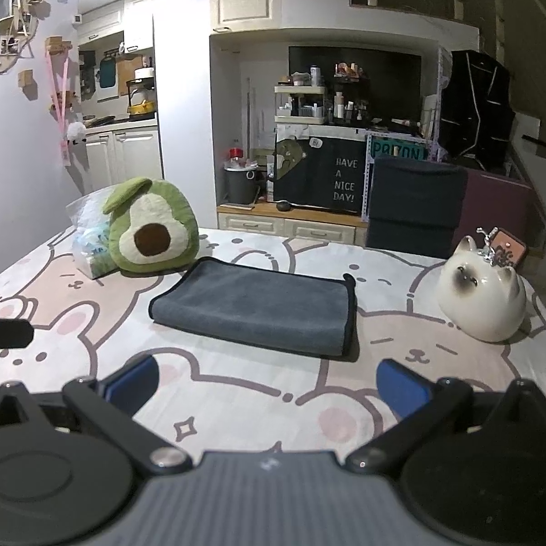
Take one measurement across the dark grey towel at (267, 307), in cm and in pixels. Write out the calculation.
Real size ≈ 30.1 cm
Edges: (163, 294), (354, 318)
Size in pixels = √((354 - 163)² + (318 - 294)²) = 193 px
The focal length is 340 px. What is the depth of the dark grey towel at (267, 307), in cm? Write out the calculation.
Depth = focal length × real size / size in pixels = 340 × 30.1 / 193 = 53.0 cm
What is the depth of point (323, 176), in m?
2.17
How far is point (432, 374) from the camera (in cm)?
40.3
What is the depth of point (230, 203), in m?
2.45
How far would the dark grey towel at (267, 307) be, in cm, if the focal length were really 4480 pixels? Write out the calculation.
Depth = focal length × real size / size in pixels = 4480 × 30.1 / 193 = 698.7 cm
